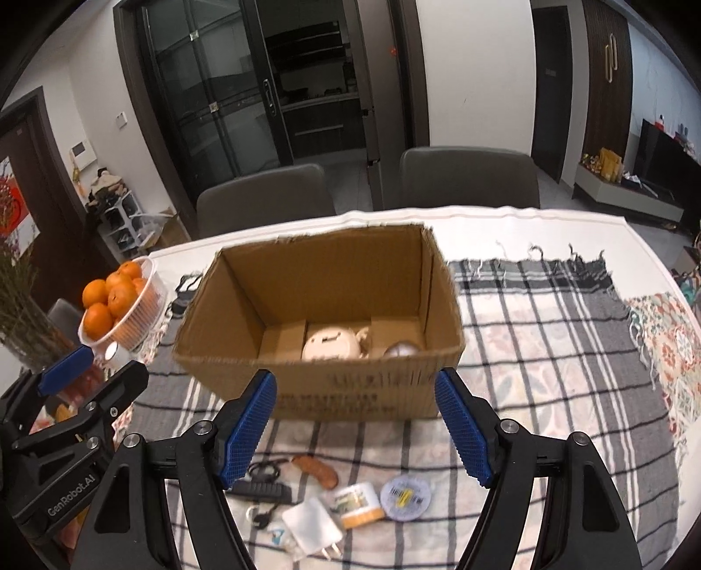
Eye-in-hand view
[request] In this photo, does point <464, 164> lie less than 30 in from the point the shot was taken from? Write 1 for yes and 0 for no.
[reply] 1
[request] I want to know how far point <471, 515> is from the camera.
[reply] 191 mm.
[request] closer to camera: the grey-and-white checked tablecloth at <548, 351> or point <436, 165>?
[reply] That would be the grey-and-white checked tablecloth at <548, 351>.
